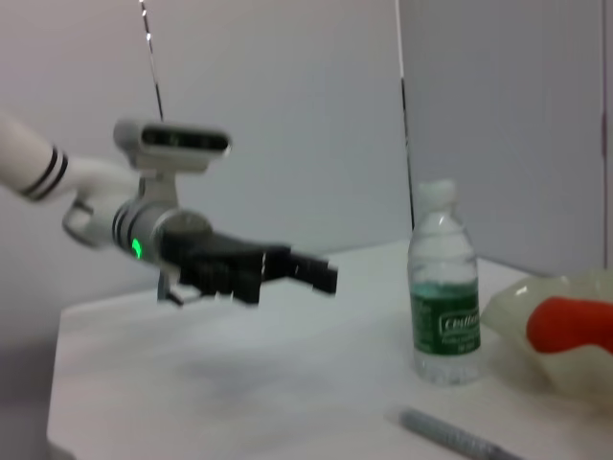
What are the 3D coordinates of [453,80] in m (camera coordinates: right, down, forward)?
(0.209, -0.223, 0.867)

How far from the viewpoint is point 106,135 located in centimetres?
86.6

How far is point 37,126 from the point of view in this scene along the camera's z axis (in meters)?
0.833

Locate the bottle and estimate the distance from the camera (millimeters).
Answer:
(442, 298), 487 millimeters

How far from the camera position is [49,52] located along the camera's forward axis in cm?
82.2

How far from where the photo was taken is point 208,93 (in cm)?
89.8

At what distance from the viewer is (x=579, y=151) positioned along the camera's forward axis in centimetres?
67.8

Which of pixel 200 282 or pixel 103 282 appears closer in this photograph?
pixel 200 282

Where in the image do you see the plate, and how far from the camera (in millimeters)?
(522, 310), 561 millimeters

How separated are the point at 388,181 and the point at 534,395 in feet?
1.921

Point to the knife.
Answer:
(450, 436)

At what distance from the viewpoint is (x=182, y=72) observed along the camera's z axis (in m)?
0.882

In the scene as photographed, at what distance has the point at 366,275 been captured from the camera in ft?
2.806

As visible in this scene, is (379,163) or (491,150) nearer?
(491,150)

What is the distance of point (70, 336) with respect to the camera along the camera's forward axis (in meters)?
0.730

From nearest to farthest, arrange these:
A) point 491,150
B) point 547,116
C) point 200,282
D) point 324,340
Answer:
point 200,282
point 324,340
point 547,116
point 491,150

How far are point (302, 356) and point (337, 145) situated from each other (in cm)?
47.1

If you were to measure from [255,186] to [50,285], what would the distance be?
34.3cm

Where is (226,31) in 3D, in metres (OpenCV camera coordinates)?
(-0.132, -0.305, 0.890)

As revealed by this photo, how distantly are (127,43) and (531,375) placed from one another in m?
0.697
